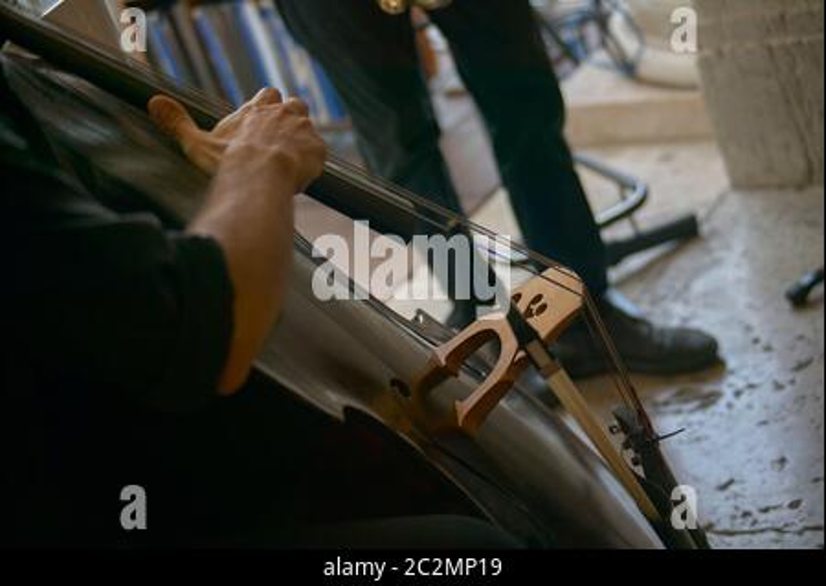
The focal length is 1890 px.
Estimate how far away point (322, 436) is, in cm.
162.3
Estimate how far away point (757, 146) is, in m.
3.550
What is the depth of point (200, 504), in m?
1.597
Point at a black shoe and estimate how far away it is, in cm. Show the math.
Position in the image: (636, 344)
Endpoints: (555, 344), (716, 349)
Span in the image = √((716 - 555)² + (349 - 344)²) = 161 px
Real span ≈ 25.0 cm
Depth = focal length × real span / span in the image = 1890 × 25.0 / 161 = 293.5 cm
